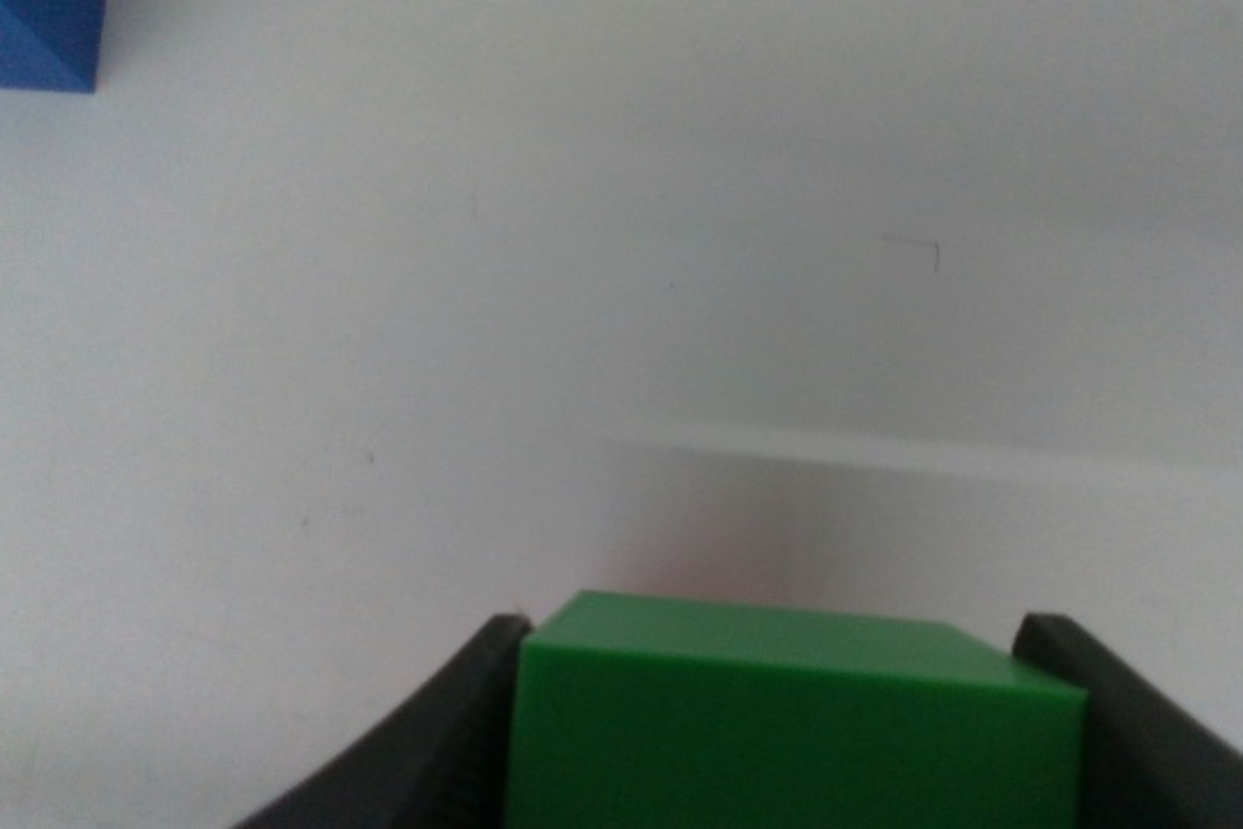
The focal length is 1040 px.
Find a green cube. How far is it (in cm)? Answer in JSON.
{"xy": [714, 715], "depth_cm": 10.7}
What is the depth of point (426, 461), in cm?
24.0
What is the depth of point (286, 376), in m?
0.240
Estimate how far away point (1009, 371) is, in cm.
25.4
